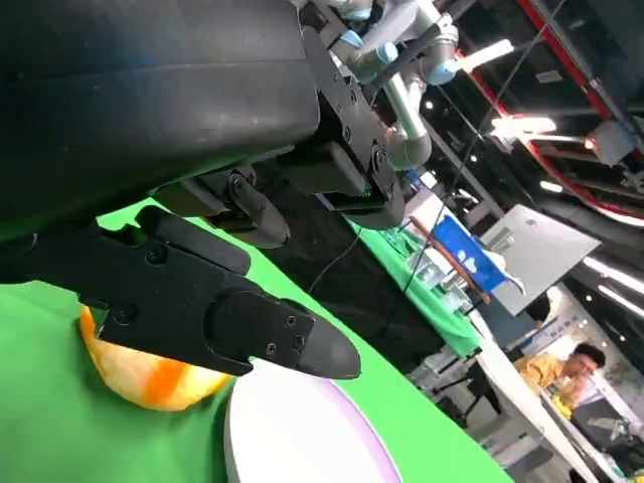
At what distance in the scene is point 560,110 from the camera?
494.2 centimetres

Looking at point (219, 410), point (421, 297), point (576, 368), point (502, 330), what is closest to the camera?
point (219, 410)

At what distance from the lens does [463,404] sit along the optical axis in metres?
2.85

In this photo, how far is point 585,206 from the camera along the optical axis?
5.46 meters

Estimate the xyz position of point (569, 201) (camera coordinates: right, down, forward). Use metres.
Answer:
(3.497, -0.602, 5.696)

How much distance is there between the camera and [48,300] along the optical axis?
235 mm

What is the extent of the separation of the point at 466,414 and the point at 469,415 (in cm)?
2.2

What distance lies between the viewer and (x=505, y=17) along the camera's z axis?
4.28m

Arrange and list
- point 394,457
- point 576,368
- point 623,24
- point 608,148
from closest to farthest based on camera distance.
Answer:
1. point 394,457
2. point 576,368
3. point 623,24
4. point 608,148

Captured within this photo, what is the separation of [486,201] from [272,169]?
589.4 centimetres

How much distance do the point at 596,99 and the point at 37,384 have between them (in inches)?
196.43

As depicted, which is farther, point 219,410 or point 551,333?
point 551,333

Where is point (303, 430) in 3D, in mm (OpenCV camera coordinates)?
(-20, 156, 328)

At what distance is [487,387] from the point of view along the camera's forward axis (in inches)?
106.43

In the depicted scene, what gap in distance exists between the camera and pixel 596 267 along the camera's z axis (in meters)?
5.19

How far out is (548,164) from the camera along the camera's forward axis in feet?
17.53

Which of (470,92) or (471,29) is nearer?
(471,29)

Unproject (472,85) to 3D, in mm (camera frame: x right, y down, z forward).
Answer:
(2099, -2303, 5713)

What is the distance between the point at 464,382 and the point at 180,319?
3.17 metres

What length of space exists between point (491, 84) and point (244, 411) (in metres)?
6.13

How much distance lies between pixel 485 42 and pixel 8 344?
5826 mm

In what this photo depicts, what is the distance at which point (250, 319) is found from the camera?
118 mm

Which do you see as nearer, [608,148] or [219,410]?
[219,410]
